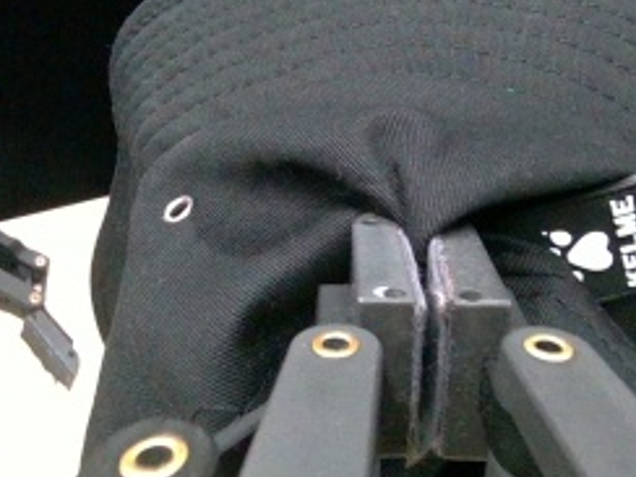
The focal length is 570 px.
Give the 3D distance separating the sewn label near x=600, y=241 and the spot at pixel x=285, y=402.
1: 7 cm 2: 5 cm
1
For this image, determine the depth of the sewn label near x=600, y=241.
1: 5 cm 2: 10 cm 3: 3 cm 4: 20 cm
2
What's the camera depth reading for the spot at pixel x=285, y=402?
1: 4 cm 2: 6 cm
2
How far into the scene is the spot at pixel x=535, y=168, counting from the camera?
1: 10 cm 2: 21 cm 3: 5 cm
1
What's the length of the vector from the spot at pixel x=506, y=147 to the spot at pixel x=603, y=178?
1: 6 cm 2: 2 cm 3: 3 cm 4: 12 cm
2
